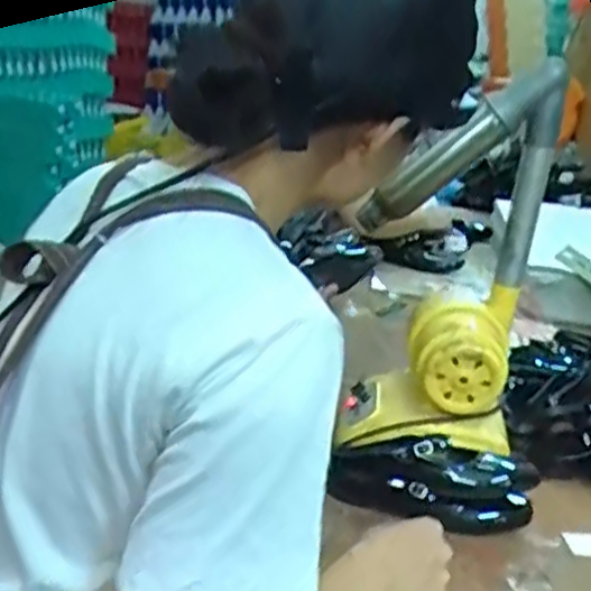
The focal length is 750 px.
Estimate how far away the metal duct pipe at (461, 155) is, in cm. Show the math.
Edges: (358, 222), (563, 60)
True span ≈ 31.3 cm
Span in pixels = sqrt((563 - 358)^2 + (222 - 60)^2) = 261 px
Distance = focal length * true span / span in pixels = 750 * 31.3 / 261 = 89.9 cm
